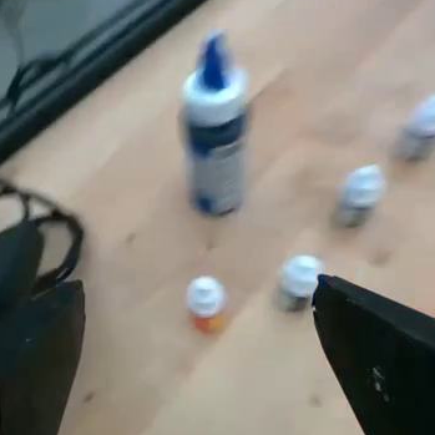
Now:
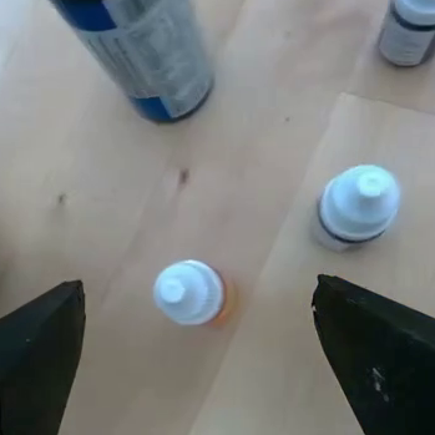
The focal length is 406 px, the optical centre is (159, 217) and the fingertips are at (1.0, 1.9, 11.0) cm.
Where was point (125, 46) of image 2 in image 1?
[210, 167]
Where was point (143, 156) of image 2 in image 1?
[189, 228]
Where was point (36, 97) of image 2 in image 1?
[134, 173]
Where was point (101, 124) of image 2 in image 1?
[169, 202]
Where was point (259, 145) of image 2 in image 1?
[257, 242]
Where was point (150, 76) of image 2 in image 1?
[214, 186]
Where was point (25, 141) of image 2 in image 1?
[118, 196]
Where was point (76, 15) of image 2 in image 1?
[194, 144]
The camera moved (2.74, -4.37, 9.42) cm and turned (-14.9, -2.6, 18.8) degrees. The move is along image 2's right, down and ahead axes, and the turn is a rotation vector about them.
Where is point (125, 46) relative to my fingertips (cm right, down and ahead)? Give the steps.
Match in image 1: (210, 167)
Lens distortion: small
Without the rotation = (210, 167) rotated by (14.9, 2.6, -18.8) degrees = (195, 36)
Disparity in x = 195 - 125 = 70 px
Pixels from centre = 195 - 159 = 36 px
Depth = (focal length · move right - pixels from centre · move ahead) / disparity = (406 · 2.74 - 36 · 9.42) / 70 = (1112.44 - 339.12) / 70 = 773.32 / 70 = 11.0 cm
Right of the camera = (x - centre x) · depth / focal length = (125 - 159) · 11.0 / 406 = -0.9 cm
Down from the camera = (y - centre y) · depth / focal length = (46 - 217) · 11.0 / 406 = -4.6 cm
Offset = (right, down, depth) - fingertips = (-0.9, -4.6, 11.0) - (1.0, 1.9, 11.0) = (-1.9, -6.5, 0.0) cm
Is that point where the fingertips would close? no
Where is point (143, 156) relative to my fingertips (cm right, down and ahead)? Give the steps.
Match in image 1: (189, 228)
Lens distortion: small
Without the rotation = (189, 228) rotated by (14.9, 2.6, -18.8) degrees = (193, 109)
Disparity in x = 193 - 143 = 50 px
Pixels from centre = 193 - 159 = 34 px
Depth = (focal length · move right - pixels from centre · move ahead) / disparity = (406 · 2.74 - 34 · 9.42) / 50 = (1112.44 - 320.28) / 50 = 792.16 / 50 = 15.8 cm
Right of the camera = (x - centre x) · depth / focal length = (143 - 159) · 15.8 / 406 = -0.6 cm
Down from the camera = (y - centre y) · depth / focal length = (156 - 217) · 15.8 / 406 = -2.4 cm
Offset = (right, down, depth) - fingertips = (-0.6, -2.4, 15.8) - (1.0, 1.9, 11.0) = (-1.6, -4.3, 4.8) cm
Is that point where the fingertips would close? no
